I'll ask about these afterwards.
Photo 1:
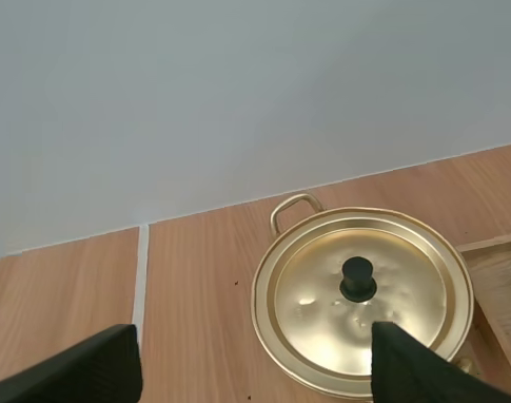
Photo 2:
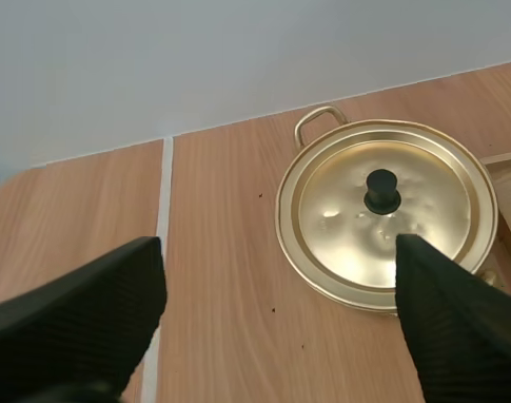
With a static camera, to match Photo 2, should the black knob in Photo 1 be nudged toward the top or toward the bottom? Toward the top
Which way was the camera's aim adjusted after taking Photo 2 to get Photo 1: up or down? Up
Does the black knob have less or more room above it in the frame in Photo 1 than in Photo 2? More
